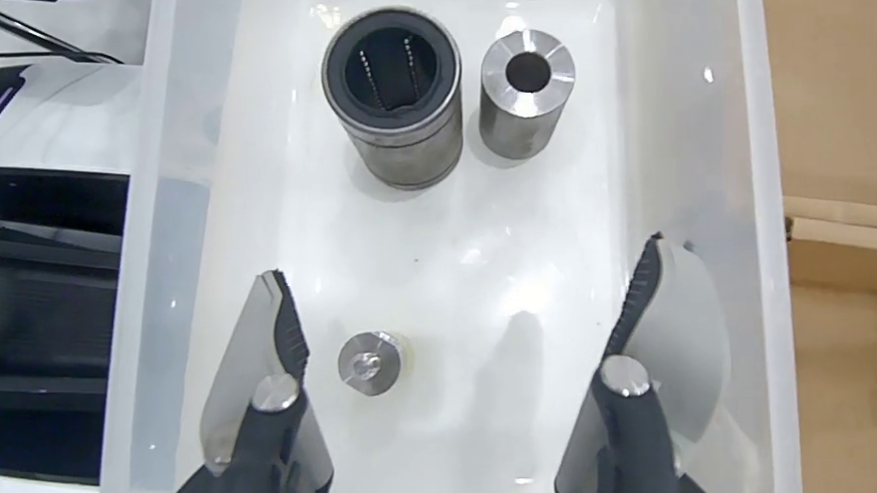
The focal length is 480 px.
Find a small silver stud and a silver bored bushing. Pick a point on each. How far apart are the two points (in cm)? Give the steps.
Small silver stud: at (370, 362), depth ≈ 19.1 cm
Silver bored bushing: at (527, 94), depth ≈ 19.2 cm
Difference in the image plane ≈ 12.5 cm
Depth difference = 19.2 - 19.1 = 0.1 cm
Distance = √(difference in the image plane² + depth difference²) = √(12.5² + 0.1²) = 12.5 cm
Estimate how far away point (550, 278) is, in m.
0.235
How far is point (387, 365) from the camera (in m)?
0.191
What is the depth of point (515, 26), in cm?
25.1
